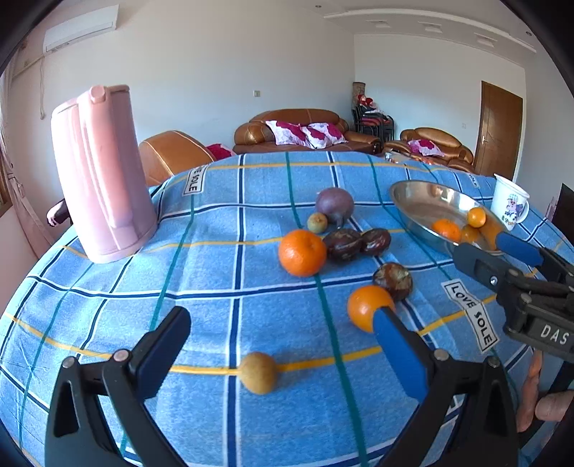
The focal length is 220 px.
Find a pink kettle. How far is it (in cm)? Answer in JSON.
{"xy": [100, 171], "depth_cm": 14.7}
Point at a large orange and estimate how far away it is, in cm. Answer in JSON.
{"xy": [301, 248], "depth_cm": 20.0}
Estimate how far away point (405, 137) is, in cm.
302.7
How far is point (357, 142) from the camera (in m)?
2.90
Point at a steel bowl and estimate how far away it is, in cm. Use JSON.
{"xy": [421, 203], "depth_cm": 34.7}
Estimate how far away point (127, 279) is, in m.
0.21
